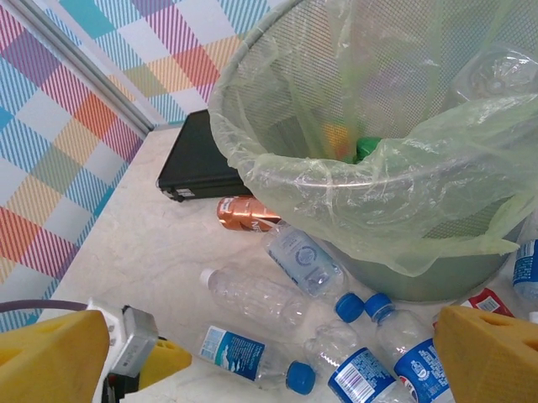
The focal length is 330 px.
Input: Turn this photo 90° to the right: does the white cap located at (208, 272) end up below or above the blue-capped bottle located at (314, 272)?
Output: above
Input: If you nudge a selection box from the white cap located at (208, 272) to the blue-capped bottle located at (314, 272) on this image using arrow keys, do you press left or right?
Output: right
